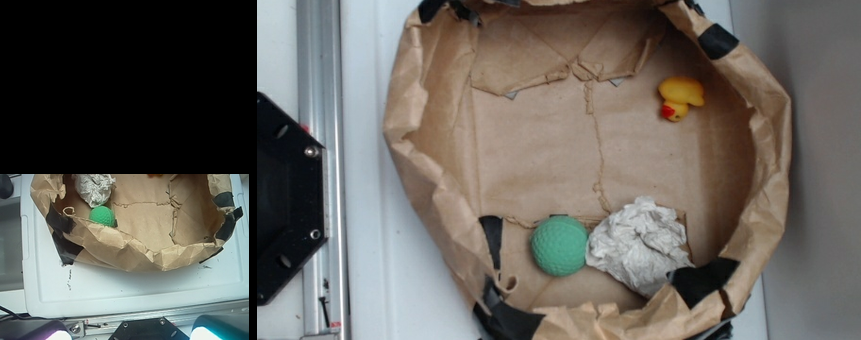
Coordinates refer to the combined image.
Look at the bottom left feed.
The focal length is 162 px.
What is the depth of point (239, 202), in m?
0.29
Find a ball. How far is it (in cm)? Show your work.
Pixel: (101, 215)
Edge pixels: (90, 210), (114, 219)
Apparent size = sqrt((114 - 90)^2 + (219 - 210)^2) = 26 px
True size ≈ 3.9 cm
Distance = focal length * true size / apparent size = 162 * 3.9 / 26 = 24.3 cm
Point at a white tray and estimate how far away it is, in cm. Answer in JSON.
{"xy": [137, 290], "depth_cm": 28.6}
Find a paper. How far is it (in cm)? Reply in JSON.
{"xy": [94, 186], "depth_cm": 24.9}
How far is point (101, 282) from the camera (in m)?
0.29
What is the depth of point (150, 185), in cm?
28.9
